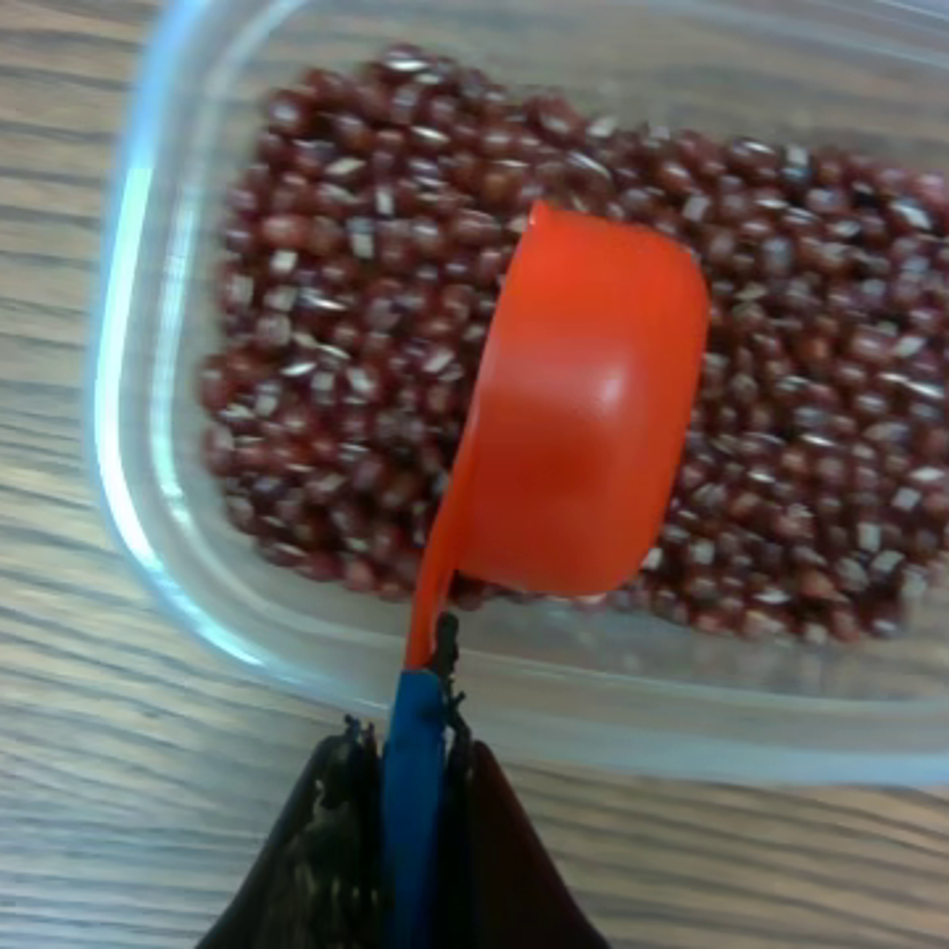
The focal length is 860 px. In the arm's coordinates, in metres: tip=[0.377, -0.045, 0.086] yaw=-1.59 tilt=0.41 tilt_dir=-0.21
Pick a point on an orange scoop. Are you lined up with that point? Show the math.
Orange scoop: pixel (562, 473)
Going straight down, the gripper lands at: (428, 785)
Offset right in the image ≈ 0.020 m
Offset up in the image ≈ 0.034 m
Image right, in the arm's axes = (cos(yaw), sin(yaw)) = (cos(-1.59), sin(-1.59)) = (-0.019, -1.000)
Image up, in the arm's axes = (-sin(yaw), cos(yaw)) = (1.000, -0.019)
Move = offset right * image right + offset up * image up = 0.020 * (-0.019, -1.000) + 0.034 * (1.000, -0.019) = (0.034, -0.021) m
Goal = tip + move = (0.377, -0.045) + (0.034, -0.021) = (0.411, -0.066) m
Distance to move = sqrt(0.034^2 + (-0.021)^2) = 0.040 m
Lined up (within 0.02 m)? 0.040 >= 0.02, so no
